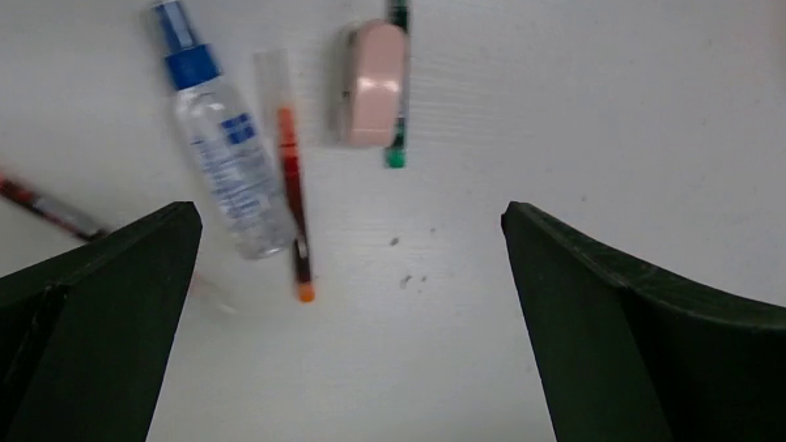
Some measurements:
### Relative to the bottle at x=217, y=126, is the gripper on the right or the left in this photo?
right

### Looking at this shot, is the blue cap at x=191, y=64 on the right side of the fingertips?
no

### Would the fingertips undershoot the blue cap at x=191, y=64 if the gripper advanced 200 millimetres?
no

